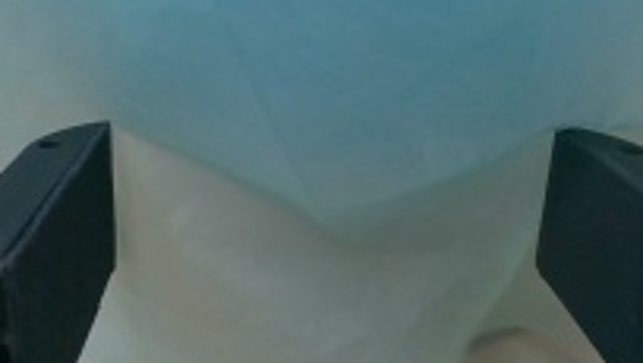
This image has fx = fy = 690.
1. Could you work out the distance between the spot at pixel <301, 143> and the spot at pixel <310, 342>, in millimetres?
54
2. Answer this for the image: the spot at pixel <338, 326> closer to the camera than the spot at pixel <301, 143>? Answer yes or no.
no
3. distance from the spot at pixel <282, 232> to the spot at pixel <338, 326>, in millimetres?
27
4. Can you estimate how far the spot at pixel <149, 162> is from the spot at pixel <464, 260>, in millimetres?
62
5. Of the spot at pixel <310, 342> and the spot at pixel <420, 200>, which is a longer way from the camera?
spot at pixel <310, 342>
